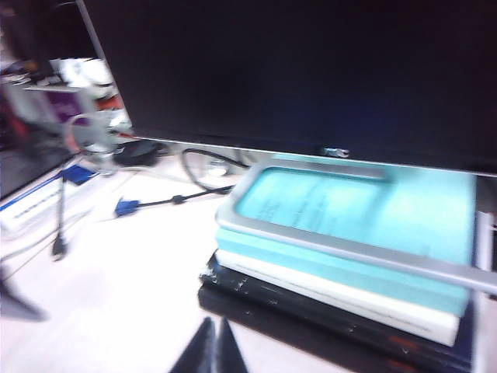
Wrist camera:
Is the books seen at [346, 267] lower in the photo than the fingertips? No.
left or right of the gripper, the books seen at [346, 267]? Right.
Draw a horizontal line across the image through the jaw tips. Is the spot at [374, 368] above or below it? Below.
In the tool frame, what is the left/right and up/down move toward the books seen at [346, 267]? 9.6 cm right, 16.5 cm down.
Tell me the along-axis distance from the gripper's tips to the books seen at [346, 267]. 19.0 cm.
